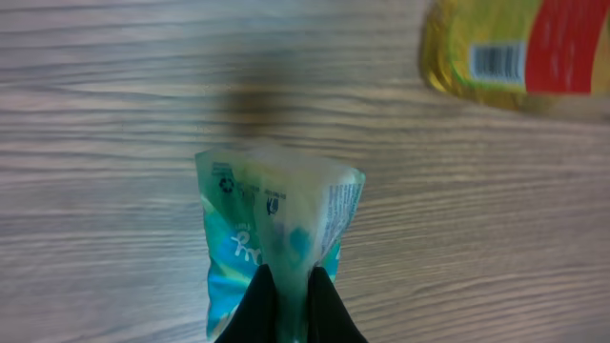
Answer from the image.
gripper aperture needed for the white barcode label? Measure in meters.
About 0.015 metres

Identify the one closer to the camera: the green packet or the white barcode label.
The green packet

